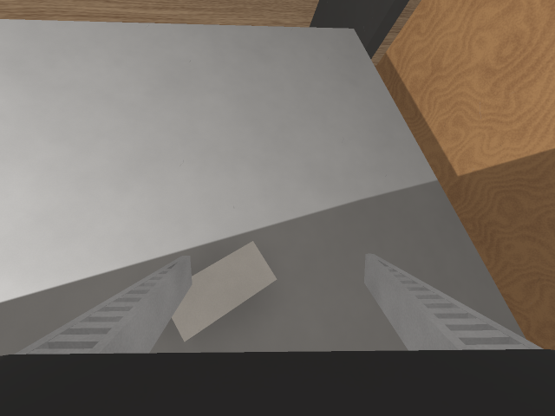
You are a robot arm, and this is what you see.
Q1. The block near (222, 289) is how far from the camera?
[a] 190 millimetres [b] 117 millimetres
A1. a

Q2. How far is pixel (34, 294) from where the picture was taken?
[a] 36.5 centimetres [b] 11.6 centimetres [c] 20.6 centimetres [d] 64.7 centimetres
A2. c

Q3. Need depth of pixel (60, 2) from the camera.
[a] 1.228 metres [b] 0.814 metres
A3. a

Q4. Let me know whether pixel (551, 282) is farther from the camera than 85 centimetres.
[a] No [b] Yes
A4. a

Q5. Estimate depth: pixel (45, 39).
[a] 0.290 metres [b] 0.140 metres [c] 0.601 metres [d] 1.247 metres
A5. a

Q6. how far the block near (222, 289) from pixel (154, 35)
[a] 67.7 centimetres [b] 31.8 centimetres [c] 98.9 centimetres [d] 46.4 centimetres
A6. b

